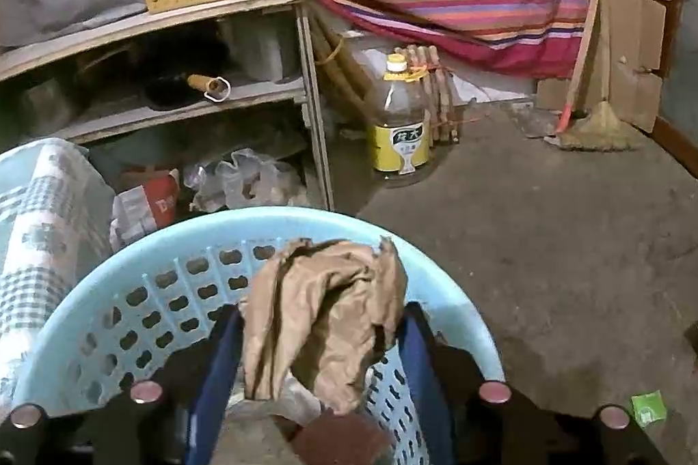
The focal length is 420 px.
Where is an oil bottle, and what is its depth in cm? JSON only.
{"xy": [398, 116], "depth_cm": 100.2}
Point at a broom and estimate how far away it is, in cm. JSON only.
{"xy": [599, 131], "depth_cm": 111.1}
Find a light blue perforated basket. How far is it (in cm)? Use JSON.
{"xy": [154, 298], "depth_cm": 26.3}
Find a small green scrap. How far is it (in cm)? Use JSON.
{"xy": [649, 409], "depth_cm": 51.6}
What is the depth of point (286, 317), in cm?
11.2
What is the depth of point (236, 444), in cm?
27.7
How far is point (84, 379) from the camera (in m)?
0.21
